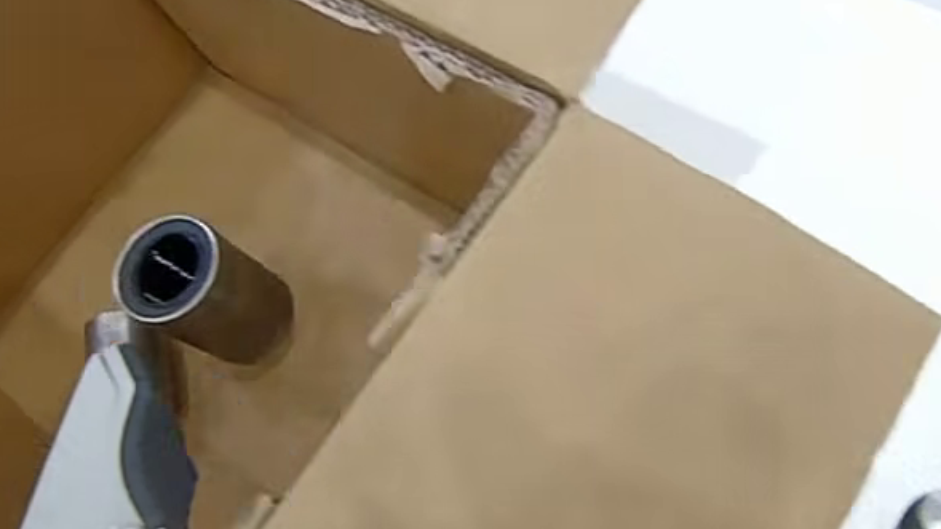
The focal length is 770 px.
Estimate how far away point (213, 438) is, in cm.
37.2
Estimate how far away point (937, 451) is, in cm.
31.8
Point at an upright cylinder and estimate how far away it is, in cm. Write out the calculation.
Location: (205, 291)
Edge pixels: (124, 249), (290, 326)
Size in pixels = sqrt((290 - 124)^2 + (326 - 249)^2) = 183 px
Actual size: about 8.1 cm
Distance from the camera = focal length * actual size / size in pixels = 770 * 8.1 / 183 = 34.1 cm
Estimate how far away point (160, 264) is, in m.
0.343
